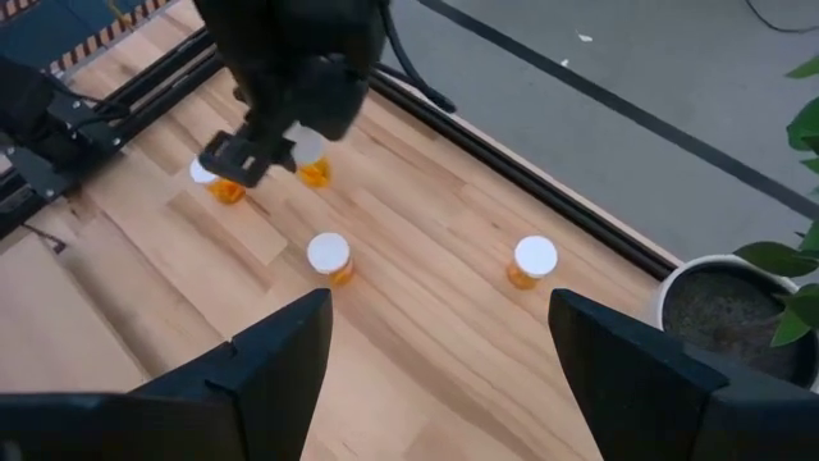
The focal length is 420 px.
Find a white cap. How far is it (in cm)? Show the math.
Position in the image: (328, 247)
Opposite edges: (307, 253), (349, 253)
Size in the image = 349 - 307 = 42 px
Real size ≈ 4.7 cm
Distance = focal length × real size / size in the image = 420 × 4.7 / 42 = 47.0 cm
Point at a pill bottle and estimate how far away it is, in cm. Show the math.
Position in the image: (232, 196)
Opposite edges: (190, 169), (241, 199)
Size in the image = √((241 - 190)² + (199 - 169)²) = 59 px
Real size ≈ 7.4 cm
Distance = focal length × real size / size in the image = 420 × 7.4 / 59 = 52.7 cm
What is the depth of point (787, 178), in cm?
146.8
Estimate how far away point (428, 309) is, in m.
0.493
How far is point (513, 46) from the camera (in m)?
1.779
